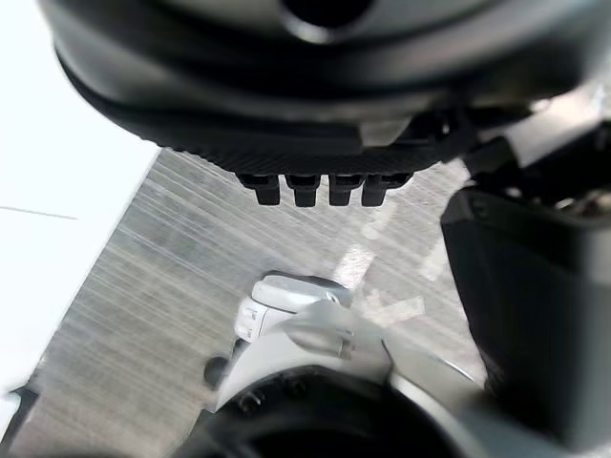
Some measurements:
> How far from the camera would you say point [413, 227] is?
Somewhere near 643mm.
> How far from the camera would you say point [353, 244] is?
Somewhere near 644mm.
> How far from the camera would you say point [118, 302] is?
Somewhere near 657mm.
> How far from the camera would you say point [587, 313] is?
Somewhere near 46mm.
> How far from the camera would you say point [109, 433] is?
Somewhere near 663mm.
